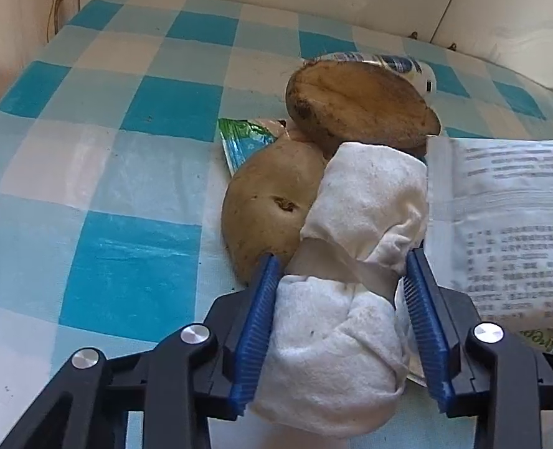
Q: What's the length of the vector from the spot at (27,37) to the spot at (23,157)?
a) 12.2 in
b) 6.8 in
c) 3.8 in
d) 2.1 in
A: a
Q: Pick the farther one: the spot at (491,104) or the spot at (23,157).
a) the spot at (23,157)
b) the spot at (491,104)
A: b
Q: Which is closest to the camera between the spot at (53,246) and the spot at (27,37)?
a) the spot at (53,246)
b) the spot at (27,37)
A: a
